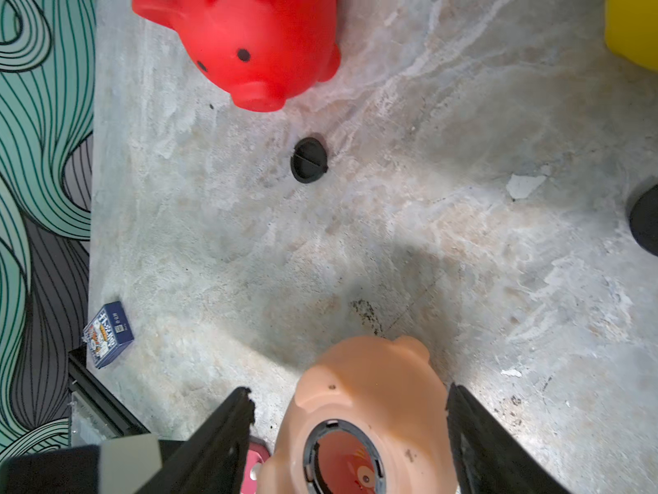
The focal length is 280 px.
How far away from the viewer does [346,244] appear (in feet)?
0.745

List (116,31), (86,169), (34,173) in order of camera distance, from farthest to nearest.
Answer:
(86,169) → (34,173) → (116,31)

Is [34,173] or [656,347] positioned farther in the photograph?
[34,173]

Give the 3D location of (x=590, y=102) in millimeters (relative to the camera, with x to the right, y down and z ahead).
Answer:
(148, -76, 148)

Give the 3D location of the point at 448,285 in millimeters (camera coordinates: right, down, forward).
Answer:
(84, 25, 191)

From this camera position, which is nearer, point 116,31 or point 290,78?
point 290,78

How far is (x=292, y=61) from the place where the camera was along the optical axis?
0.581ft

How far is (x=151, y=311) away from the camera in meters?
0.370

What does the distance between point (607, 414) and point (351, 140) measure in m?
0.232

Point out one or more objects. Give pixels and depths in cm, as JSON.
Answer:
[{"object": "red piggy bank", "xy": [256, 47], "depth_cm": 16.4}]

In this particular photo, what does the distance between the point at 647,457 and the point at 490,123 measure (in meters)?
0.200

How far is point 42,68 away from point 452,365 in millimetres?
616

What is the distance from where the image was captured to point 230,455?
0.285 feet

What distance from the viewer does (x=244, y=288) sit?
28.5cm

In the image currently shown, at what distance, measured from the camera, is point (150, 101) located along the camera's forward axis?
34.7 centimetres

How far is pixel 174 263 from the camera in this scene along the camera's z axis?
0.339 m

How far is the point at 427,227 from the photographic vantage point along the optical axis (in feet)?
0.640

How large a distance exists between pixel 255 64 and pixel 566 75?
0.183m
